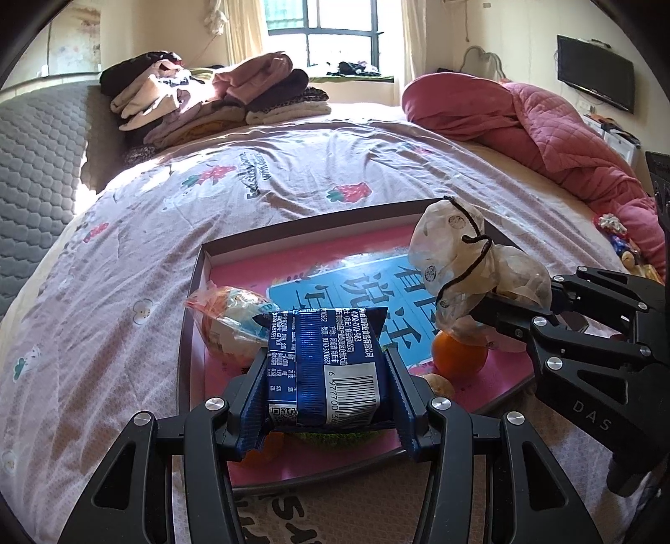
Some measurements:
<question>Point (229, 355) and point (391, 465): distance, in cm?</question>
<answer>around 11.8 cm</answer>
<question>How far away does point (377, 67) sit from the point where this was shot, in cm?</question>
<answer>around 237.1 cm</answer>
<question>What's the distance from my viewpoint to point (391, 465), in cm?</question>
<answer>around 11.9 cm</answer>
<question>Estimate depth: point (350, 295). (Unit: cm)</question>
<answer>around 21.8 cm</answer>
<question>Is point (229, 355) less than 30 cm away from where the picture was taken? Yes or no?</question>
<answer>yes</answer>
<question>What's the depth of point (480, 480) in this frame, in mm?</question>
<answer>around 100 mm</answer>
